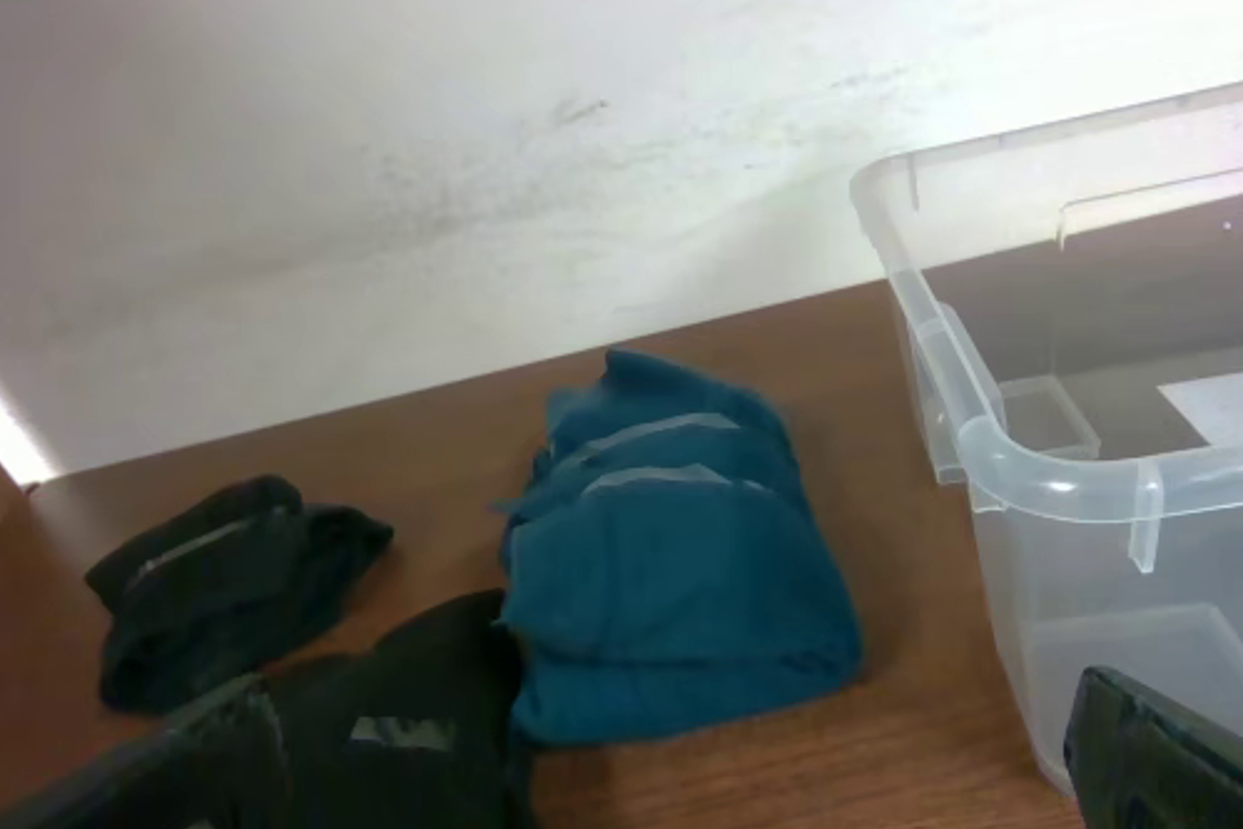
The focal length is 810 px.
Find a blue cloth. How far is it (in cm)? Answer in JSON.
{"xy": [676, 611], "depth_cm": 27.6}
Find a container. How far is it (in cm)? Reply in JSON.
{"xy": [1181, 265], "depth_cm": 40.4}
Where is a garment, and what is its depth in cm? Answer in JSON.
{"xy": [222, 588], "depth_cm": 38.9}
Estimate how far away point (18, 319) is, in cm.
61.6
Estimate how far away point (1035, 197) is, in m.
0.388
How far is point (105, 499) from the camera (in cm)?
62.0
